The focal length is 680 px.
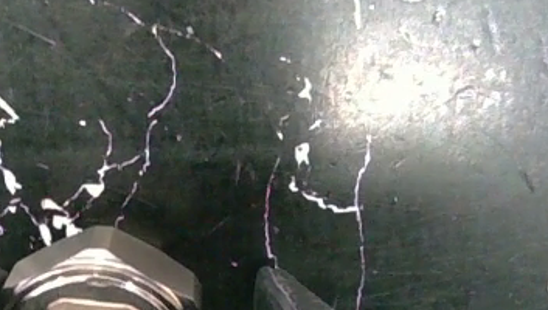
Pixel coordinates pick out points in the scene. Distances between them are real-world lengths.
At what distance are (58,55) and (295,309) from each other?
67 millimetres

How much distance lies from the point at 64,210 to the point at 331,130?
5.9 cm

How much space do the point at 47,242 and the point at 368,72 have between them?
0.077 metres

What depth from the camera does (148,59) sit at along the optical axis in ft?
0.436

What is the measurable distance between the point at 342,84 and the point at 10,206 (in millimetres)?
75

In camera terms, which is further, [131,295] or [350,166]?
[350,166]

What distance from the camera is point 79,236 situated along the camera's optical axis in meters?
0.132

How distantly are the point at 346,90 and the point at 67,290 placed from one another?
6.7cm

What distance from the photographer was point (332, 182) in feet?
0.478

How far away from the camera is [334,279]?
153mm

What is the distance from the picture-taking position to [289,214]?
0.147 m

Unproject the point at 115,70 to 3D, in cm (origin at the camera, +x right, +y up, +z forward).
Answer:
(-3.2, 1.7, 13.3)

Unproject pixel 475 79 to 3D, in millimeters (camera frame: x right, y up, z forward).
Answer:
(39, 14, 141)

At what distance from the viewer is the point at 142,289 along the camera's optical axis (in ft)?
0.385

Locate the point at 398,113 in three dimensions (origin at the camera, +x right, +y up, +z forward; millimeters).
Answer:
(24, 8, 142)

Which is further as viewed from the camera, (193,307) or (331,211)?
(331,211)

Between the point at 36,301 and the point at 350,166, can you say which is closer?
the point at 36,301

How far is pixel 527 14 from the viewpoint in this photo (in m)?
0.138

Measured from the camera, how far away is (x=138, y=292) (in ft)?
0.382

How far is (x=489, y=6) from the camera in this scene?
0.137 metres
